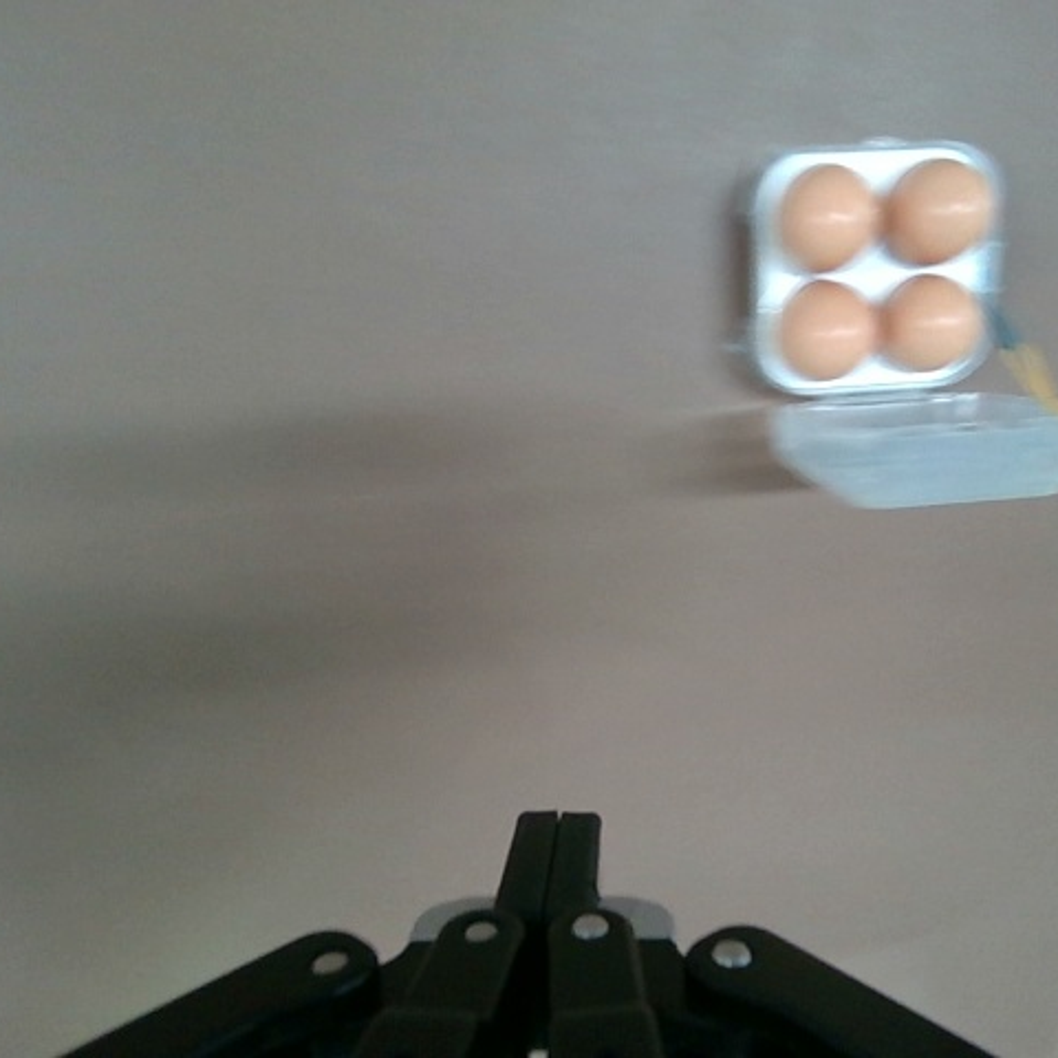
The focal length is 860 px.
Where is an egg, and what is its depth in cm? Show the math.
Location: (942, 199)
Endpoints: (887, 212), (992, 212)
Size in pixels = 992 − 887 = 105 px
True size ≈ 4.1 cm
Depth = focal length × true size ÷ size in pixels = 860 × 4.1 ÷ 105 = 33.6 cm
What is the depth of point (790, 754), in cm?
47.0
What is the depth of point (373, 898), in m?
0.470
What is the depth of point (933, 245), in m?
0.343
